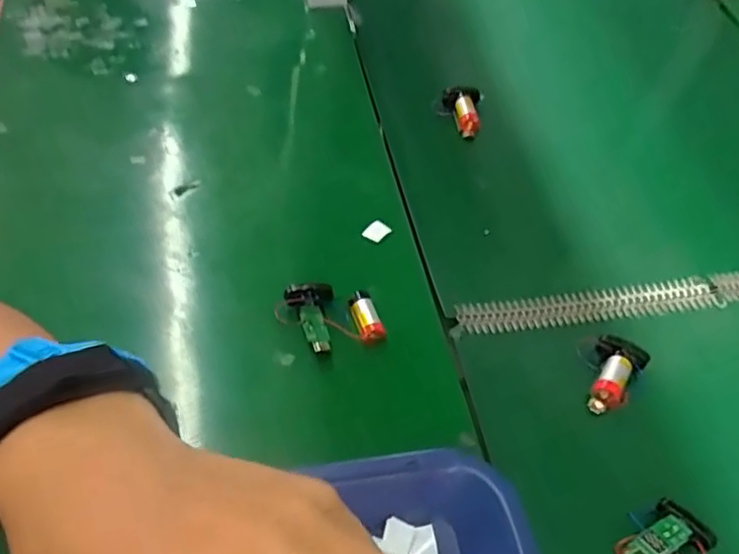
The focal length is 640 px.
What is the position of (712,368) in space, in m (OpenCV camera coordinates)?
(0.232, 0.063, 0.450)

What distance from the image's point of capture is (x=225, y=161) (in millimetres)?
535

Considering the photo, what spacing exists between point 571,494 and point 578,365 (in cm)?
8.5

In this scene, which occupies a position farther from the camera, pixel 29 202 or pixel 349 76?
pixel 349 76

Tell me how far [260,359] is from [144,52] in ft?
1.161

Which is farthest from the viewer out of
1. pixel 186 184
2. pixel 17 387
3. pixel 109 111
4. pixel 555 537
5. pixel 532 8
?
pixel 532 8

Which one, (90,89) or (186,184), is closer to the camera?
(186,184)

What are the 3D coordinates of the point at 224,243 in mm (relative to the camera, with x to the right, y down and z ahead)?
(-110, -25, 484)

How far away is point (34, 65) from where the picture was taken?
23.02 inches

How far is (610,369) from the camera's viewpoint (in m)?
0.416

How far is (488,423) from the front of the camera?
427 mm

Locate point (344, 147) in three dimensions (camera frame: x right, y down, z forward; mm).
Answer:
(-23, -111, 562)

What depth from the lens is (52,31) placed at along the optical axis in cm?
61.4

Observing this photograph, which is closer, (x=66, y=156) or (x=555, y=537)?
(x=555, y=537)

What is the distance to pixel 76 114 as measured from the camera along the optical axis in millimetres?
553

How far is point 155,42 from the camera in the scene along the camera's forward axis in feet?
1.998

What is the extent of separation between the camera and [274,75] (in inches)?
24.23

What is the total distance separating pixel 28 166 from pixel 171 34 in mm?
192

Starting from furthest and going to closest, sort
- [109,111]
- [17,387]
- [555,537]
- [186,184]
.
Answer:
[109,111]
[186,184]
[555,537]
[17,387]

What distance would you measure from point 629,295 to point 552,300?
5.6 centimetres

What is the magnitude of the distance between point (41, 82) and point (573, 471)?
0.545 meters

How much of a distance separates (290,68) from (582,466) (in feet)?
1.425

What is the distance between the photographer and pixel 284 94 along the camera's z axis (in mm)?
594
